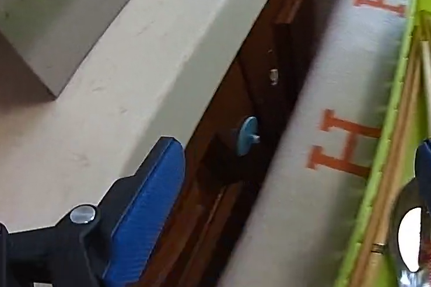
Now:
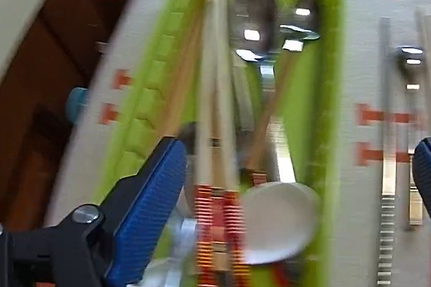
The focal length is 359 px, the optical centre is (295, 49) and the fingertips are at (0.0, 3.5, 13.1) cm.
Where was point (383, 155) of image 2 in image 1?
out of view
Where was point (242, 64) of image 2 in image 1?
out of view
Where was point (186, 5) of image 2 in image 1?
[407, 50]
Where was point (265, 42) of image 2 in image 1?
out of view
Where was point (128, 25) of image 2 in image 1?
[328, 61]
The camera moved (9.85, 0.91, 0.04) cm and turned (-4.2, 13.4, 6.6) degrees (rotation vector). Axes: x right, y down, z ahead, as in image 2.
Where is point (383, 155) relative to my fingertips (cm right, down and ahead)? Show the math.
In image 1: out of view, so can't triangulate
Depth by eye: about 22.1 cm
Right of the camera: about 5.7 cm
Down from the camera: about 6.9 cm
Offset = (right, down, depth) - fingertips = (5.7, 6.9, 22.1) - (0.0, 3.5, 13.1) = (5.7, 3.4, 9.0) cm
Between the fingers? no
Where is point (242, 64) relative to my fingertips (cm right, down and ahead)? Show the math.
In image 1: out of view, so can't triangulate
Depth by eye: about 24.7 cm
Right of the camera = (x - centre x) * depth / focal length = (242 - 295) * 24.7 / 359 = -3.6 cm
Down from the camera = (y - centre y) * depth / focal length = (64 - 49) * 24.7 / 359 = 1.0 cm
Offset = (right, down, depth) - fingertips = (-3.6, 1.0, 24.7) - (0.0, 3.5, 13.1) = (-3.6, -2.5, 11.6) cm
Between the fingers? no
